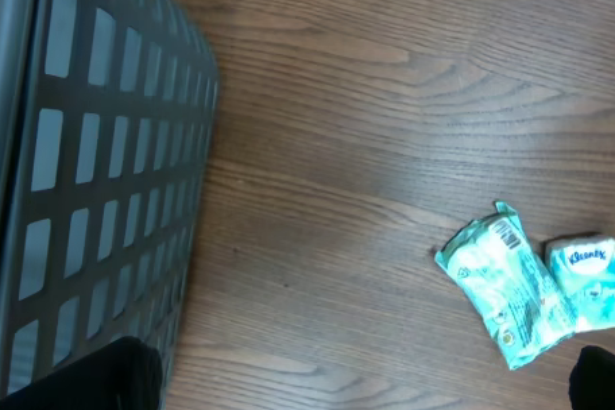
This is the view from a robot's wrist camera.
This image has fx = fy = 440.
1. Tell me how wide the teal foil packet @ <487, 258> is. Answer in centimeters. Roughly is fine.
It measures about 7 cm.
2. Report the point-to-point distance between the grey lattice basket @ <115, 96> and the teal foil packet @ <487, 258>. Answer in centimeters. Roughly is fine.
I get 28 cm.
3. Quick question, how long is the teal foil packet @ <487, 258> in centimeters? Roughly is fine.
12 cm.
